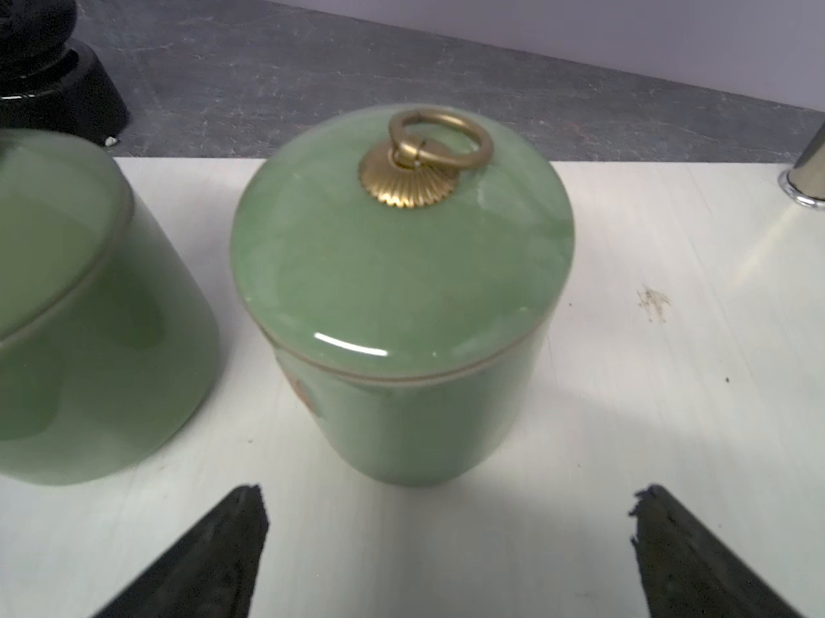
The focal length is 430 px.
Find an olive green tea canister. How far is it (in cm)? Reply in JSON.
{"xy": [25, 332], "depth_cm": 9.4}
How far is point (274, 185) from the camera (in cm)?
9.9
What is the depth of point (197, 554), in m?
0.074
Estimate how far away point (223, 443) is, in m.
0.151
